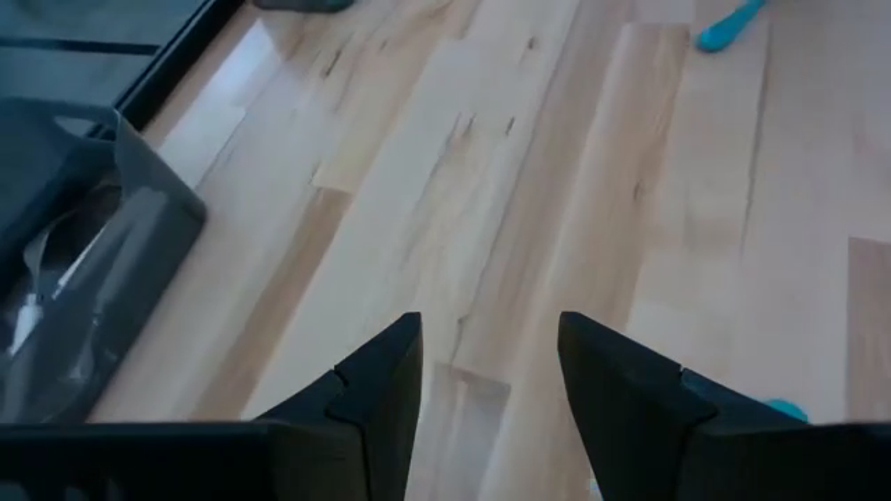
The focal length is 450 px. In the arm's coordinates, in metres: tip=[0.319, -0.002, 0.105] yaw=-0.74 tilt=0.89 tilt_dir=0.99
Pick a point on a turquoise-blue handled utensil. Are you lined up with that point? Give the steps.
Turquoise-blue handled utensil: at (719, 35)
Where the gripper would land, going straight down: (521, 419)
Error right in the image ≈ 0.142 m
Error up in the image ≈ 0.221 m
Image right, in the arm's axes = (cos(yaw), sin(yaw)) = (cos(-0.74), sin(-0.74)) = (0.738, -0.674)
Image up, in the arm's axes = (-sin(yaw), cos(yaw)) = (0.674, 0.738)
Move = error right * image right + error up * image up = 0.142 * (0.738, -0.674) + 0.221 * (0.674, 0.738) = (0.254, 0.067) m
Goal = tip + move = (0.319, -0.002) + (0.254, 0.067) = (0.573, 0.065) m
Distance to move = sqrt(0.254^2 + 0.067^2) = 0.263 m
Lined up (within 0.02 m)? 0.263 >= 0.02, so no
